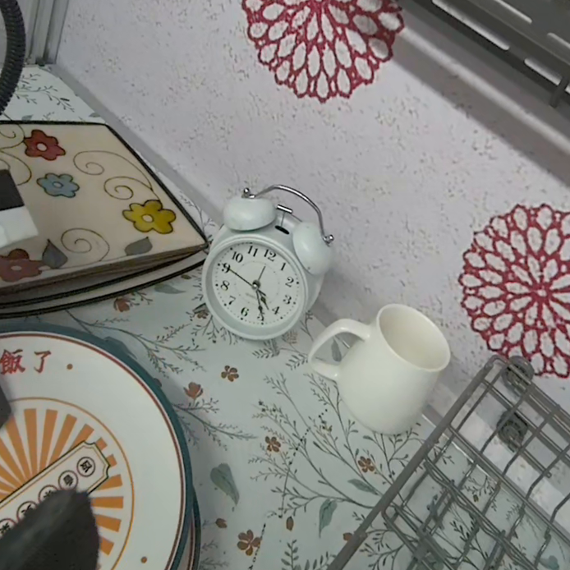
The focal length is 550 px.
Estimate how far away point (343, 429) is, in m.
0.53
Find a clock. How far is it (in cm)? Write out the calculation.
Pixel: (269, 256)
Edges: (213, 240), (320, 284)
Span in the image = √((320 − 213)² + (284 − 240)²) = 116 px
Real span ≈ 10.6 cm
Depth = focal length × real span ÷ span in the image = 550 × 10.6 ÷ 116 = 50.3 cm
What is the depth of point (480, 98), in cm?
54.5
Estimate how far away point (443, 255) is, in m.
0.60
